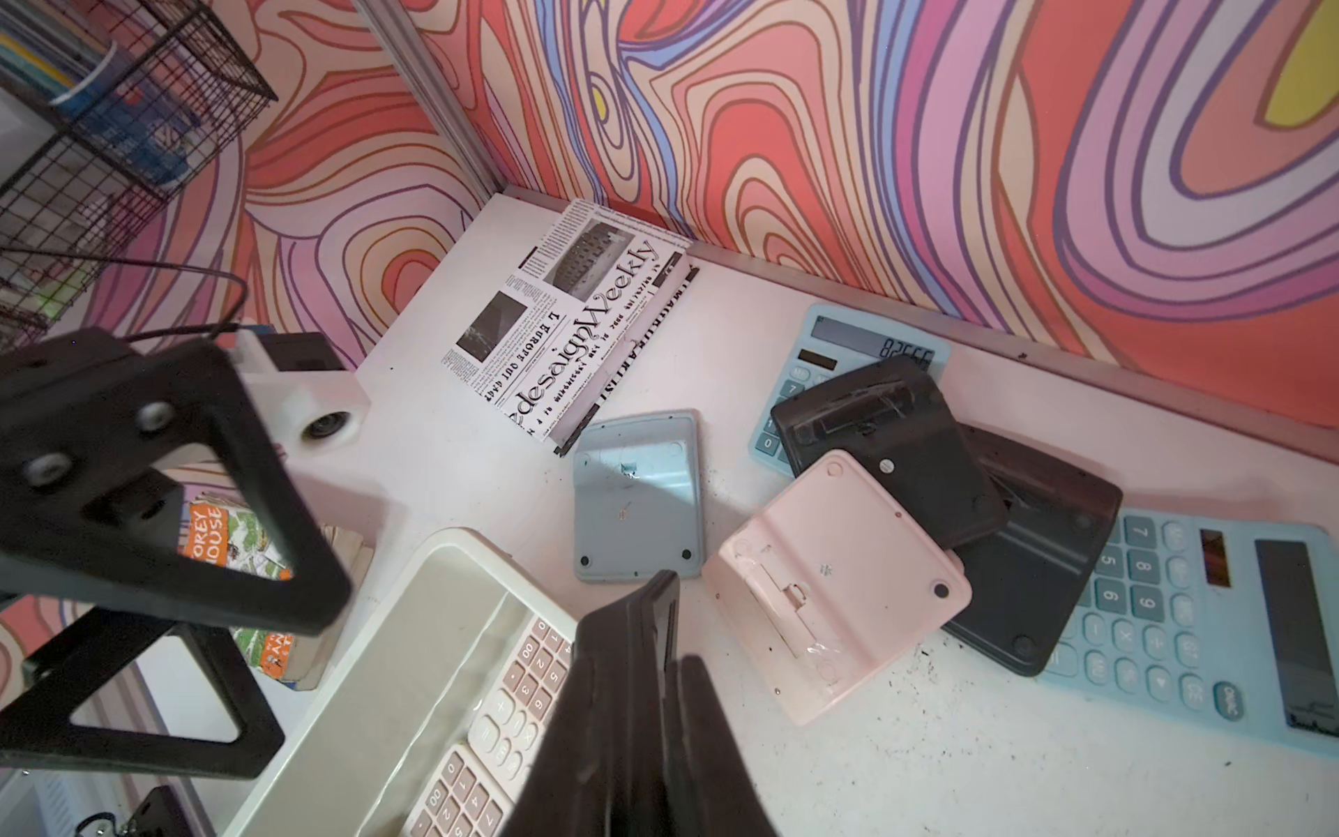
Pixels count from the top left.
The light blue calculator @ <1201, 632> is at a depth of 28.5 cm.
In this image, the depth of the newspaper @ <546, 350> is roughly 49.5 cm.
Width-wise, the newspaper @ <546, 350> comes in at 25.1 cm.
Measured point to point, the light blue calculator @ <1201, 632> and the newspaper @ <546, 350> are 52.7 cm apart.
